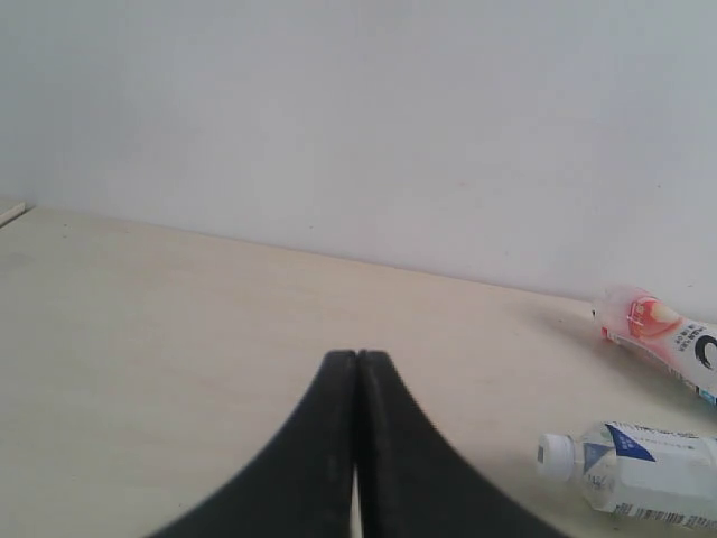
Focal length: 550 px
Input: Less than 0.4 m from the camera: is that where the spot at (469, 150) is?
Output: No
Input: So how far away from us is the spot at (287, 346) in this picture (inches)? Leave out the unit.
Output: 20.3
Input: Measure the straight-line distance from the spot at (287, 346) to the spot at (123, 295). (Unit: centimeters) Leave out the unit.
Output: 17.5
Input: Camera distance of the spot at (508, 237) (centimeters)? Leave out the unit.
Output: 69.5
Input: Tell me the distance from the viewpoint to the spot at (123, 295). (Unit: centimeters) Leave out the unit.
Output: 54.9
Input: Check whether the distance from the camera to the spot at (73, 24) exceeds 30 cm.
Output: Yes
